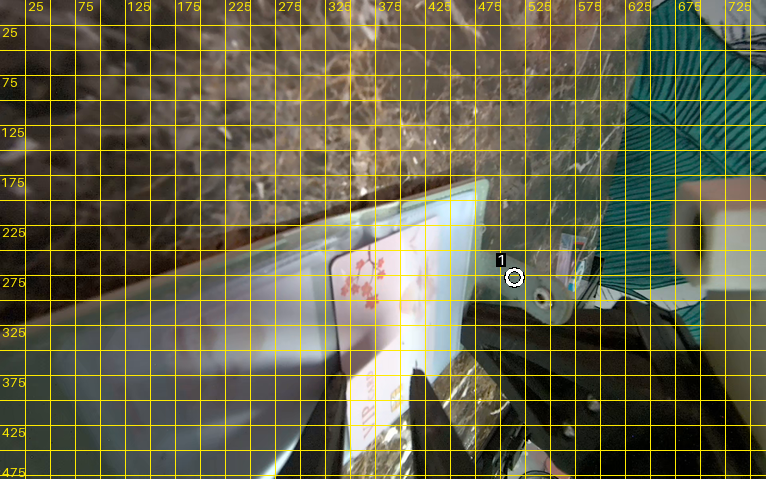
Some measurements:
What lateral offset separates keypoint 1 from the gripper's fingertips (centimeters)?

Right: 7.3cm.

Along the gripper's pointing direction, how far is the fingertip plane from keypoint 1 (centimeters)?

5.1cm.

